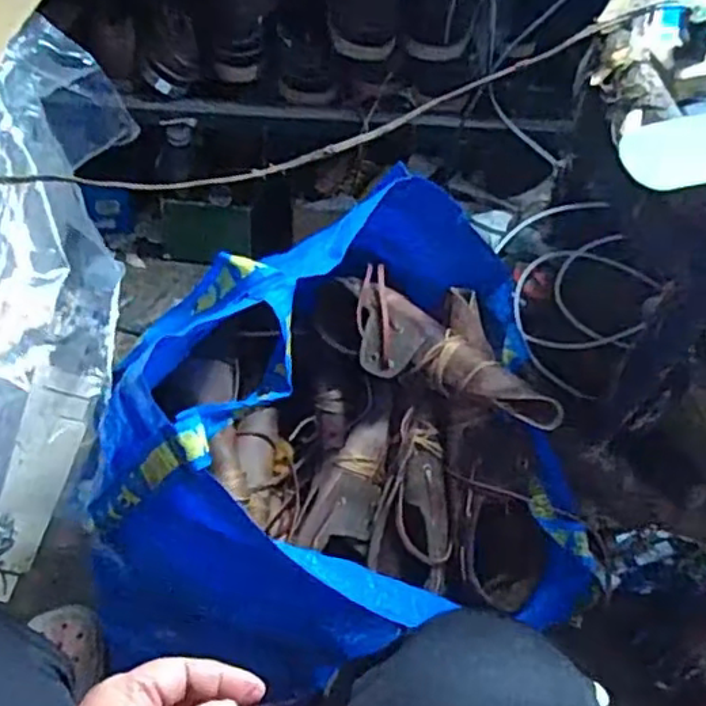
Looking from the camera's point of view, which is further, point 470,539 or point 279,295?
point 470,539

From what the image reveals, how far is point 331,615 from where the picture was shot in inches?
25.41

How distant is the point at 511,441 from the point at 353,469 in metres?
0.145

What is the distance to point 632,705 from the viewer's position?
81.6 cm

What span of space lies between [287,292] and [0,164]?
263mm

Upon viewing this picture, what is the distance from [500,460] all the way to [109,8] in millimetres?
644

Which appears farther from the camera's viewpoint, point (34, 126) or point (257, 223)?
point (257, 223)

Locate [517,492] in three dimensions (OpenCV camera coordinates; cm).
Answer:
(14.6, 12.4, 67.6)

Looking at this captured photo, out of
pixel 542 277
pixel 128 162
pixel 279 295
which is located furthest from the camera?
pixel 128 162

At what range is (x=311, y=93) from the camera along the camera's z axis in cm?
90.6

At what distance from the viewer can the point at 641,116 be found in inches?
18.61

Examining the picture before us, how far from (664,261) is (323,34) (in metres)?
0.537

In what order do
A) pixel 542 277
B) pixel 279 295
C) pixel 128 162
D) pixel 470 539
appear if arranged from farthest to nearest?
pixel 128 162, pixel 542 277, pixel 470 539, pixel 279 295

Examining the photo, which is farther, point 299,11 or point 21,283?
point 299,11

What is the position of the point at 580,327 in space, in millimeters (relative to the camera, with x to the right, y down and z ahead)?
(208, -23, 704)

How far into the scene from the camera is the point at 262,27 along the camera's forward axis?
88.5 centimetres

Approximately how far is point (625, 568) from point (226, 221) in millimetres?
652

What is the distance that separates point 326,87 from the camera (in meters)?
0.898

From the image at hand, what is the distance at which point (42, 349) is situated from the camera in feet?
1.954

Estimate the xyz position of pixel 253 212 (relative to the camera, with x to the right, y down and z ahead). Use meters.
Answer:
(-0.135, -0.189, 1.019)

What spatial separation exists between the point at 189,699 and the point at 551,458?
397mm

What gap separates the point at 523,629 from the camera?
16.28 inches

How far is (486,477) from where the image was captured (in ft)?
2.234
